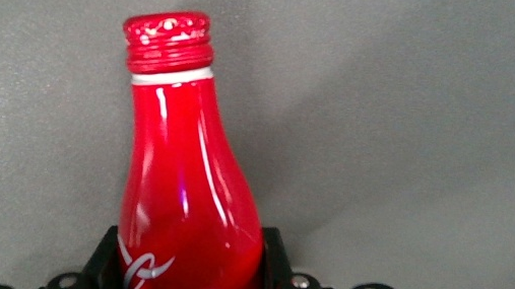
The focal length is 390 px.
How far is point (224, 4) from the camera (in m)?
0.150
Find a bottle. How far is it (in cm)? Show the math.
Position in the image: (190, 227)
Edges: (126, 185), (245, 182)
Apparent size = sqrt((245 - 126)**2 + (185 - 182)**2) = 119 px
Actual size ~ 3.7 cm
Depth = focal length * actual size / apparent size = 390 * 3.7 / 119 = 12.1 cm
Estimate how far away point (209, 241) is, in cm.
11.3
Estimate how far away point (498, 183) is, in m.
0.171
